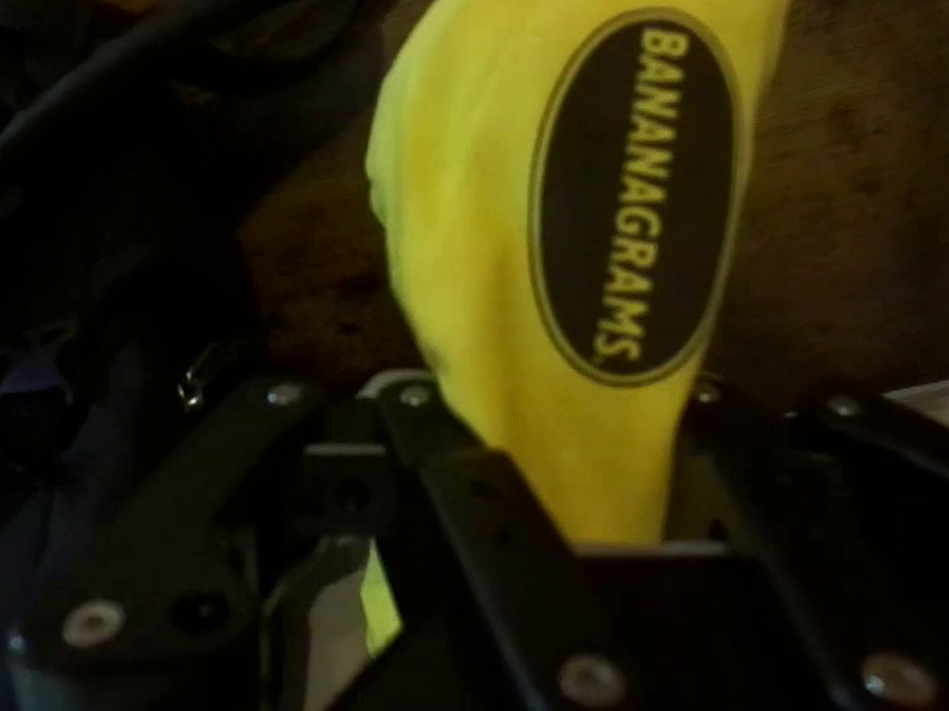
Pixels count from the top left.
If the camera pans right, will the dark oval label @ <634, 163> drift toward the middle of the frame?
yes
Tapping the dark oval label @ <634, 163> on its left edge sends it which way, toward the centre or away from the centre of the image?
away from the centre
